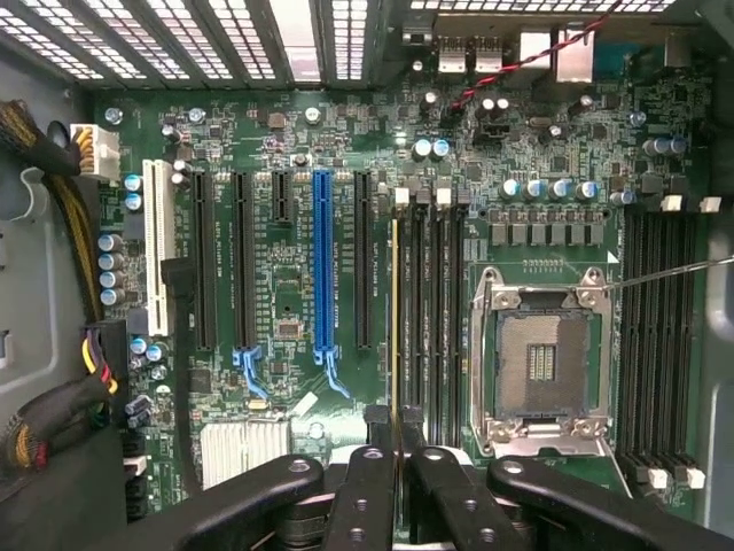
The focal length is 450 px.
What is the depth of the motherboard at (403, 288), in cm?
23.8
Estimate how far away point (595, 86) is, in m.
0.234
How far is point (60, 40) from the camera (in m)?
0.172
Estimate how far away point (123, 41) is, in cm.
17.4
